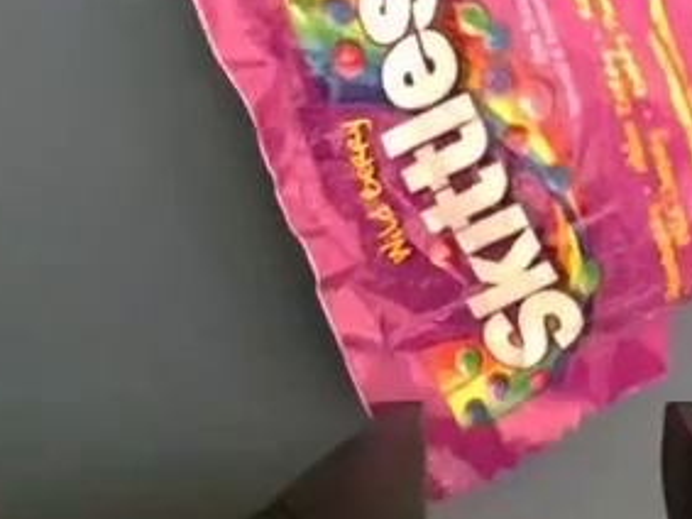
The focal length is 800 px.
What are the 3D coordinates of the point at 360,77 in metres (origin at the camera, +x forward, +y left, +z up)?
(0.102, -0.002, 0.023)

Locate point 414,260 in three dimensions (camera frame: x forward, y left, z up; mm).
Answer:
(106, -9, 0)

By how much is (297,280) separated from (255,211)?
1.1 cm

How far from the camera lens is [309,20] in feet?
0.33

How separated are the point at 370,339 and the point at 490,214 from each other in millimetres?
23

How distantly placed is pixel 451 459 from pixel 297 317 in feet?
0.10

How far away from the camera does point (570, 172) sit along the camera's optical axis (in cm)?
10.5

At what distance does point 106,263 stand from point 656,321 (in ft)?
0.25

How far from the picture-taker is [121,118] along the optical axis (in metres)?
0.11

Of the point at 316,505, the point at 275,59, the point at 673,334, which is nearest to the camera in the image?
the point at 316,505

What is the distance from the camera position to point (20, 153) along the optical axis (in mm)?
109

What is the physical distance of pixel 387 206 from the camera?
0.10m

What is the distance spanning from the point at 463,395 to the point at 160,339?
43mm

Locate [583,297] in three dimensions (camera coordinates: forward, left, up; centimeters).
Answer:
(10.8, -3.3, -0.5)

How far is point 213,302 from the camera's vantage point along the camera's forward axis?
115mm

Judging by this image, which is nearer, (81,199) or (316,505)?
(316,505)

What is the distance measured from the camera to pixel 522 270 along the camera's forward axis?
0.11 meters

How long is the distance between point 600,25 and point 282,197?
0.05 metres

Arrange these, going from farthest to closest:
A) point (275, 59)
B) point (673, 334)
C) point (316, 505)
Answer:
point (673, 334) > point (275, 59) > point (316, 505)

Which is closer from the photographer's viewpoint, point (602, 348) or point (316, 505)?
point (316, 505)

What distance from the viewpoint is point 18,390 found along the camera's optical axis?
11.4 centimetres

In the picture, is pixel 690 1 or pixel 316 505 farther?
pixel 690 1

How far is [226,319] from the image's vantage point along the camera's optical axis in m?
0.12
